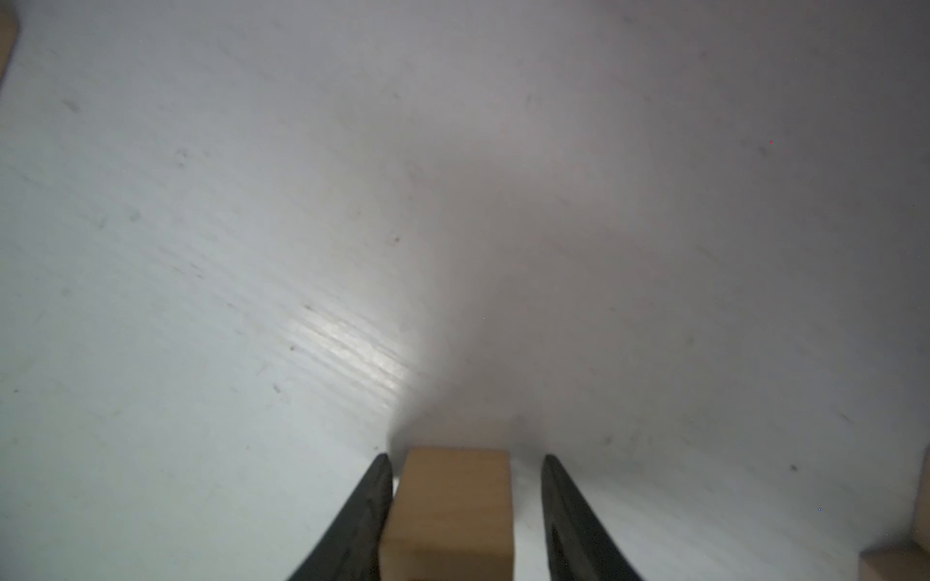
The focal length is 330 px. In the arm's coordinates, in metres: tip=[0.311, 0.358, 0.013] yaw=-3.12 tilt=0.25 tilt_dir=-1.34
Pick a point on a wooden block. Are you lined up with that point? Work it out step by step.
Wooden block: at (453, 513)
Where the gripper would land: (469, 474)
Error right in the picture ≈ -0.004 m
Error up in the picture ≈ 0.004 m
Picture right, in the arm's axes = (cos(yaw), sin(yaw)) = (cos(-3.12), sin(-3.12)) = (-1.000, -0.022)
Picture up, in the arm's axes = (-sin(yaw), cos(yaw)) = (0.022, -1.000)
Move = error right × picture right + error up × picture up = -0.004 × (-1.000, -0.022) + 0.004 × (0.022, -1.000) = (0.004, -0.004) m
Target = tip + move = (0.311, 0.358) + (0.004, -0.004) = (0.315, 0.354) m
Distance to move = √(0.004² + (-0.004)²) = 0.006 m
Lined up (within 0.02 m)? 0.006 < 0.02, so yes
